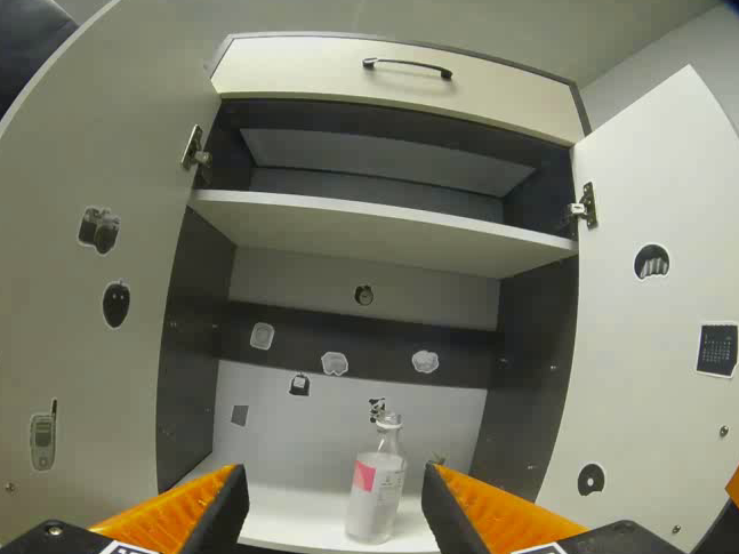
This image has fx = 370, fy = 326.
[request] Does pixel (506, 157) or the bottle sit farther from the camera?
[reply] pixel (506, 157)
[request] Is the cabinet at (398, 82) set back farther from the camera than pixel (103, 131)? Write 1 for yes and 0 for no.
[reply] 1
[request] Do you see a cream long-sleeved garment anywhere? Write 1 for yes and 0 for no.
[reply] 0
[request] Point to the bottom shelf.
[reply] (306, 522)
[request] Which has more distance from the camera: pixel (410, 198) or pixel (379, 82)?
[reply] pixel (410, 198)
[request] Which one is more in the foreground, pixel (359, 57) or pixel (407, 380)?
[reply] pixel (359, 57)
